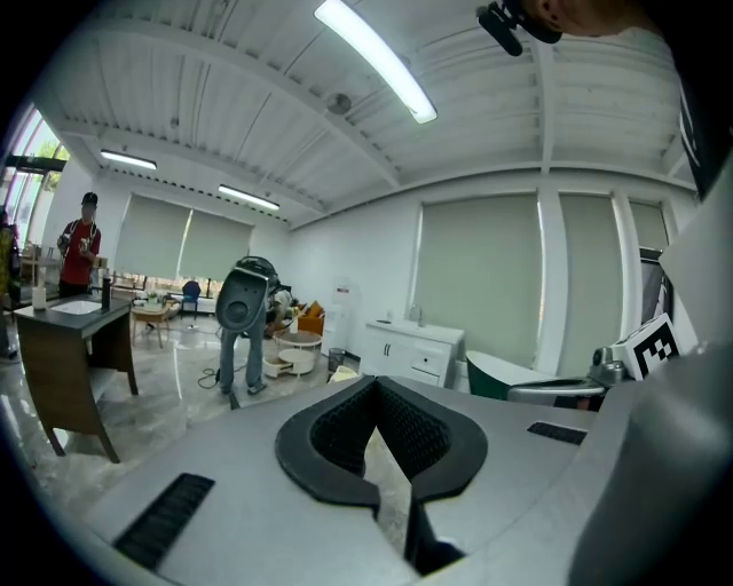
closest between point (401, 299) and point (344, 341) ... point (401, 299)
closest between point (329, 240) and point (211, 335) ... point (211, 335)
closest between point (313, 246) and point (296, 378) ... point (296, 378)
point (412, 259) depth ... 2.24 metres
